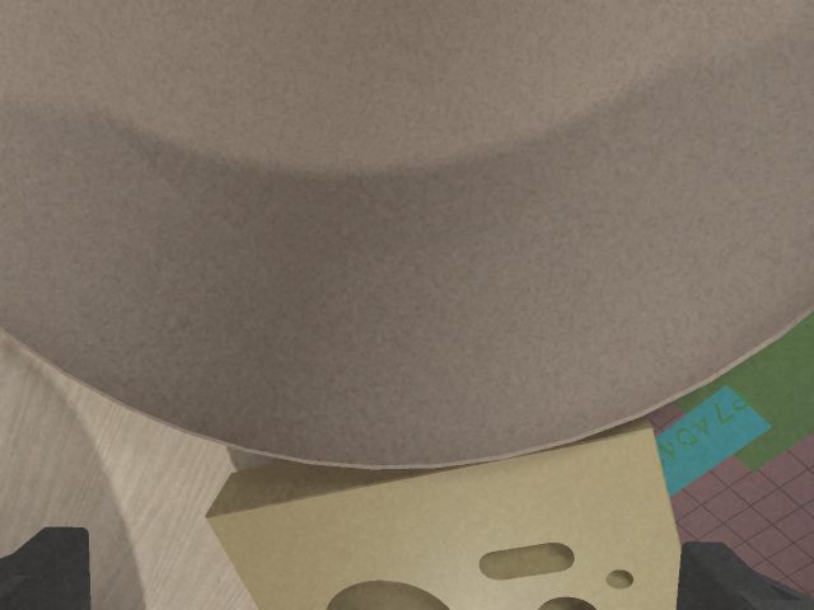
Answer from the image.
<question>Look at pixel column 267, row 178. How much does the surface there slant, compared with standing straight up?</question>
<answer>90°</answer>
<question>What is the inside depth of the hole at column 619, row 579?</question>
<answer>0.5 centimeters</answer>
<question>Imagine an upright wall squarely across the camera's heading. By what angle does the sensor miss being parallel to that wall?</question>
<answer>65°</answer>
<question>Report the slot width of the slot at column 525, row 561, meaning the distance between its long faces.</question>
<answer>1.2 centimeters</answer>
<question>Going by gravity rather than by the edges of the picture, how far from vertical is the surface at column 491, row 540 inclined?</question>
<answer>90°</answer>
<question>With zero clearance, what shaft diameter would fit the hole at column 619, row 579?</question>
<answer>0.8 centimeters</answer>
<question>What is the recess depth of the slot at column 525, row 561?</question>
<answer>0.6 centimeters</answer>
